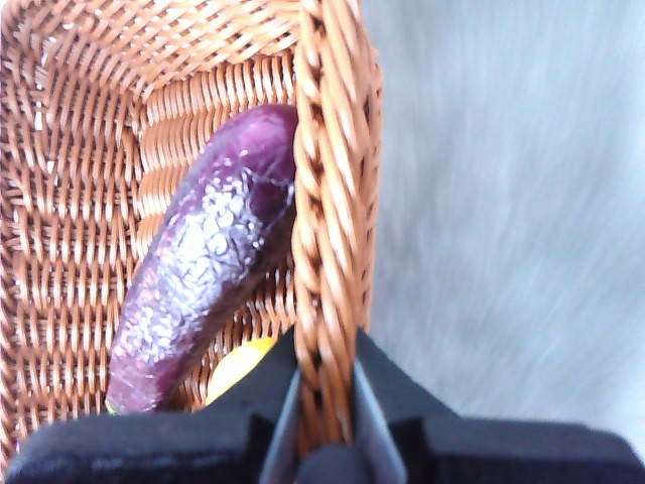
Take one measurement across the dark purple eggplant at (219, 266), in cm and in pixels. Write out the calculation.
True size: about 4.1 cm
Endpoints: (157, 235), (255, 284)
Apparent size = sqrt((255 - 157)^2 + (284 - 235)^2) = 110 px
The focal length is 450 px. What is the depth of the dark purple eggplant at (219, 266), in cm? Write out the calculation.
Distance from the camera = focal length * true size / apparent size = 450 * 4.1 / 110 = 16.8 cm
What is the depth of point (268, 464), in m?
0.070
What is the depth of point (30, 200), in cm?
22.4
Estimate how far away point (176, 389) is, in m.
0.200
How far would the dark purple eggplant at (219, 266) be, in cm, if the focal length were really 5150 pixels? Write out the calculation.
Distance from the camera = focal length * true size / apparent size = 5150 * 4.1 / 110 = 192.0 cm
